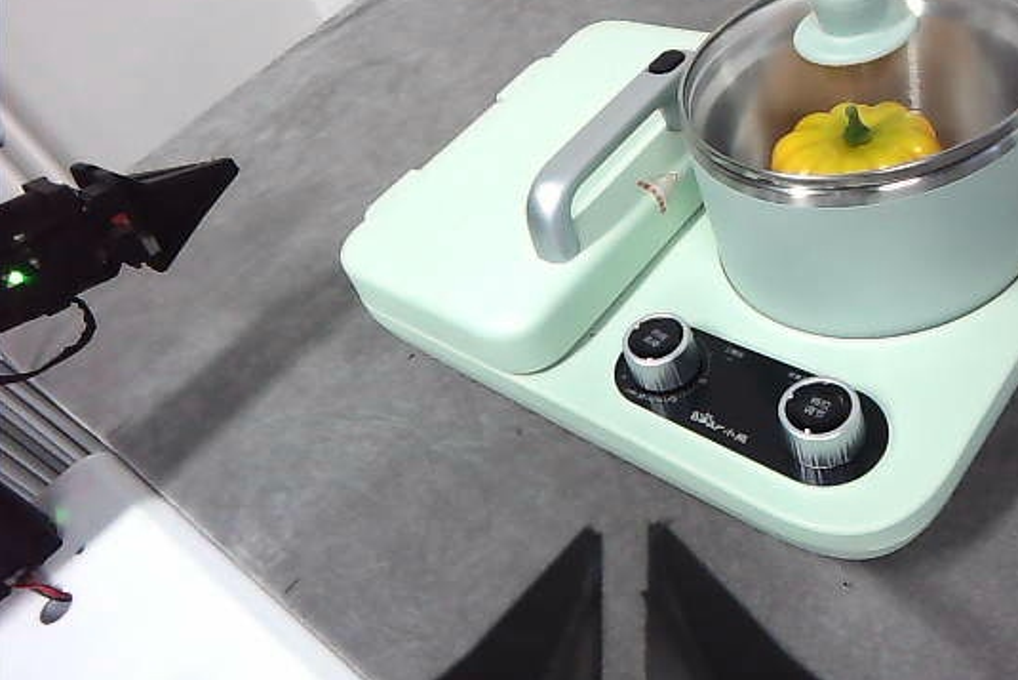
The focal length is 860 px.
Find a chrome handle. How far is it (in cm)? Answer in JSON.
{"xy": [588, 162], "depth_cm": 41.7}
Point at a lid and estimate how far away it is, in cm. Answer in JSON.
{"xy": [862, 14], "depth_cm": 34.1}
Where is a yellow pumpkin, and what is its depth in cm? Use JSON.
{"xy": [857, 141], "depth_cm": 39.2}
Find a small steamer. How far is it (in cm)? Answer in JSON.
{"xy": [891, 220], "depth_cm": 33.4}
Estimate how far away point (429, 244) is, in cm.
46.9
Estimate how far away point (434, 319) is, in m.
0.442
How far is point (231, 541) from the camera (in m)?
0.487
